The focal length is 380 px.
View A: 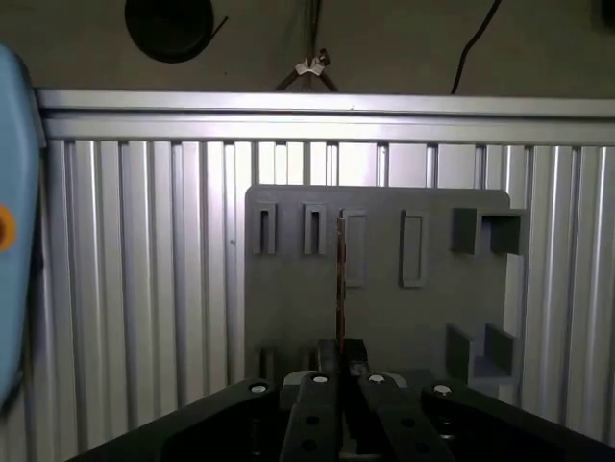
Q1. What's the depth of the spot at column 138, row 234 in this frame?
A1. 11.4 inches

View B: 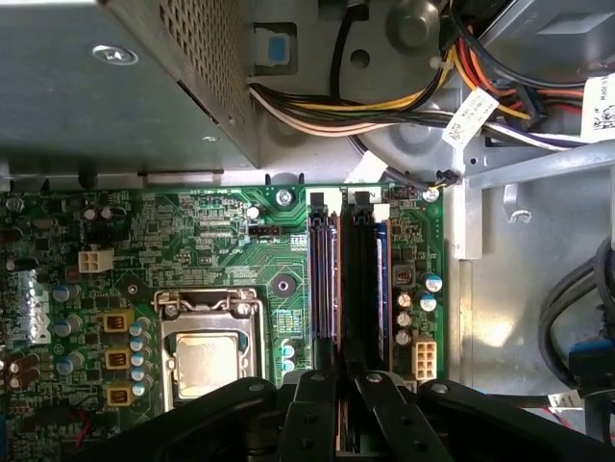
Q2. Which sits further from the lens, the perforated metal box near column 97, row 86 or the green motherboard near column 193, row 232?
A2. the green motherboard

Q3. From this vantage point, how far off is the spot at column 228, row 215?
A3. 7.4 inches

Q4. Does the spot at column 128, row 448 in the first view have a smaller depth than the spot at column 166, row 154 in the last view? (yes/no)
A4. yes

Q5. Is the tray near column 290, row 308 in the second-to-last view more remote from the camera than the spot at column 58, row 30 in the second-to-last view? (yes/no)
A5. no

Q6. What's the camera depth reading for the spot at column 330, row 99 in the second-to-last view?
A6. 11.4 inches

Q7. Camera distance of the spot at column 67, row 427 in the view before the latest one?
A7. 11.7 inches

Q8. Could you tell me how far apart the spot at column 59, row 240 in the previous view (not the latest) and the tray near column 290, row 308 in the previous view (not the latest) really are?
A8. 7.2 inches

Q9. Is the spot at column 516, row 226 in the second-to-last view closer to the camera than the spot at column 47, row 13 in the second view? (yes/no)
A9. no

